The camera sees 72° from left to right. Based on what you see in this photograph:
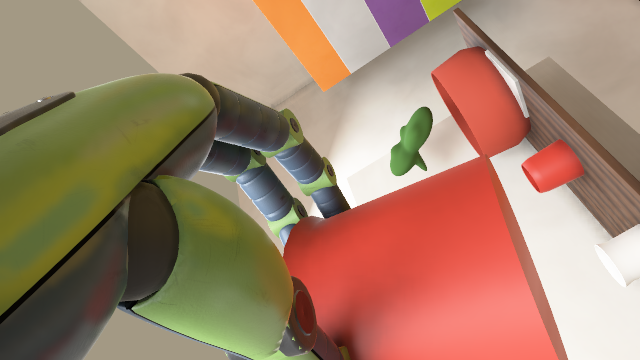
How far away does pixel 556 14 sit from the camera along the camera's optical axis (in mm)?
2541

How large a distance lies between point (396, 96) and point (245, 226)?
113.54 inches

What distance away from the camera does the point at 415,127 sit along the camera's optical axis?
1.408m

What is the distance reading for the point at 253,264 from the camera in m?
0.093

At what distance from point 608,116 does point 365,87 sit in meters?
1.822

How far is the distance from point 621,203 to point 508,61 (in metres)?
0.468

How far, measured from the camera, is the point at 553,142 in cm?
122.5

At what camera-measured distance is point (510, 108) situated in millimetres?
1281

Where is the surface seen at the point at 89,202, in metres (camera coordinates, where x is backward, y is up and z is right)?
(-0.067, -0.003, -0.035)

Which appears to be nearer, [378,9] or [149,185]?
[149,185]

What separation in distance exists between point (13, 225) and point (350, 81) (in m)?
3.250

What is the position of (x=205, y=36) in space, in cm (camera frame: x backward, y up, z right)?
(-303.1, 97.9, -78.1)

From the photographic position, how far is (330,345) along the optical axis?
139mm

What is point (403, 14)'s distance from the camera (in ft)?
8.121

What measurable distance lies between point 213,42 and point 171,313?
126.92 inches

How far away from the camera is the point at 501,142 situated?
1.348m

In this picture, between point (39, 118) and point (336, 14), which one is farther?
point (336, 14)

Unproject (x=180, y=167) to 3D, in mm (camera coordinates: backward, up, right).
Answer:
(-95, 3, -30)

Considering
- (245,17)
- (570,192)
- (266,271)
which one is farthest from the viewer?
(245,17)

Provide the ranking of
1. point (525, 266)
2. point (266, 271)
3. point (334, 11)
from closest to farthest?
point (266, 271) → point (525, 266) → point (334, 11)

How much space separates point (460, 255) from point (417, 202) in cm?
2.8

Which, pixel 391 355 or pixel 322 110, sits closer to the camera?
pixel 391 355

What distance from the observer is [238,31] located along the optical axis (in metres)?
3.059
